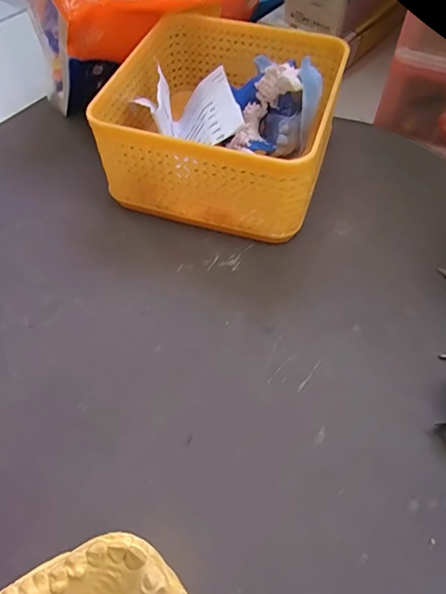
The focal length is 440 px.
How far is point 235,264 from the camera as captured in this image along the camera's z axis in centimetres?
26.4

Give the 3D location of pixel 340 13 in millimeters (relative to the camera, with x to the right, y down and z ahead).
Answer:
(89, -215, 333)

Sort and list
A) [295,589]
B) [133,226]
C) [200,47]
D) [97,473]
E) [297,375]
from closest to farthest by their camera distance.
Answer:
[295,589] → [97,473] → [297,375] → [133,226] → [200,47]

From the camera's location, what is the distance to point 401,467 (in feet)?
0.66

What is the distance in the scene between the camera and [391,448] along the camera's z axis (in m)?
0.20

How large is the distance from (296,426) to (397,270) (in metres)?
0.11

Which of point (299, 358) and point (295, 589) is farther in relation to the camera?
point (299, 358)

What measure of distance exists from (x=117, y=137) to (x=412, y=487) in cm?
22.8

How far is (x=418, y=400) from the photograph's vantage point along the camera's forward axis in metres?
0.22

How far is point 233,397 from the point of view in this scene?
0.715 feet

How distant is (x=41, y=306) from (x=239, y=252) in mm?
118

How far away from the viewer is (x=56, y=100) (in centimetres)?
34.0

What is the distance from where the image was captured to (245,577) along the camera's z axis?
17.9 cm

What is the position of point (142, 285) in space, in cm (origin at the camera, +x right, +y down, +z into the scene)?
(-4.6, -0.7, 25.4)

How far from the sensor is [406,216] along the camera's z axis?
29.1 cm

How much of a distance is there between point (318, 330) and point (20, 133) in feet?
0.89

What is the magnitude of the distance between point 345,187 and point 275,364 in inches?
5.64

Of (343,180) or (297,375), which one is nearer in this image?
(297,375)

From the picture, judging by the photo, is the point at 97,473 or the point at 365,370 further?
the point at 365,370

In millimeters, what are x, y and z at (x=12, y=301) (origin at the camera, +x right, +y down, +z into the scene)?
(-118, 2, 248)

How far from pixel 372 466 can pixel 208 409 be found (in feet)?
0.26

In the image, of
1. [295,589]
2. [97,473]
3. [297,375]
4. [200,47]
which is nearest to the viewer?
[295,589]

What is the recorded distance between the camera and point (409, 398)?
0.713ft
